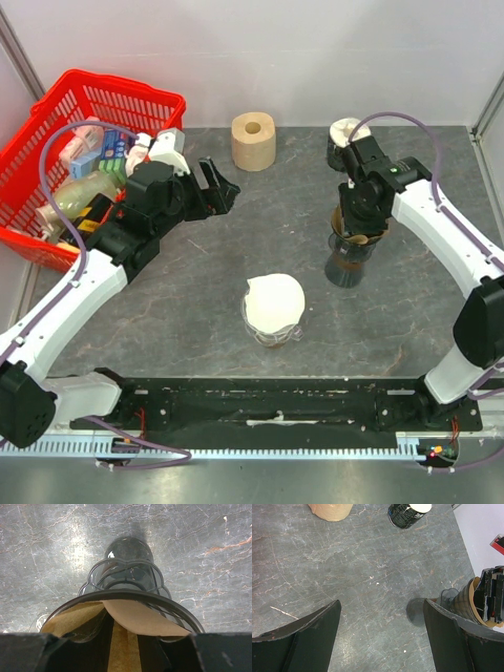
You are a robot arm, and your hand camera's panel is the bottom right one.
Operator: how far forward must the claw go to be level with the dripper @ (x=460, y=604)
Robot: 9.2 centimetres
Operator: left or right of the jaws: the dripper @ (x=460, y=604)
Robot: Right
